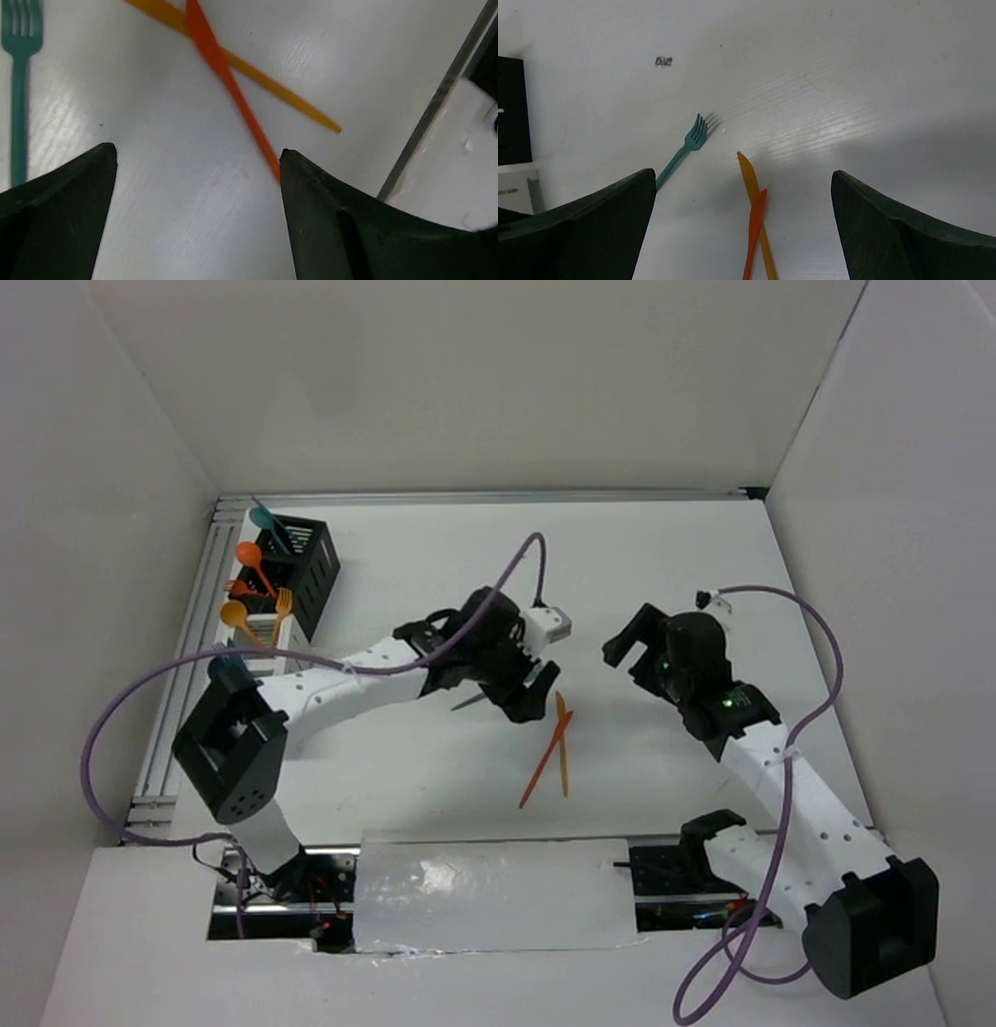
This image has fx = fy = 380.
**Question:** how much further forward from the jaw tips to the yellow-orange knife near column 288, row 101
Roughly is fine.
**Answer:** 9cm

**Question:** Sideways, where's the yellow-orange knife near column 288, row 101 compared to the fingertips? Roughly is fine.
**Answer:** 6cm right

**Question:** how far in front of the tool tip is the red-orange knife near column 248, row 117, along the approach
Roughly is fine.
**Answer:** 8cm

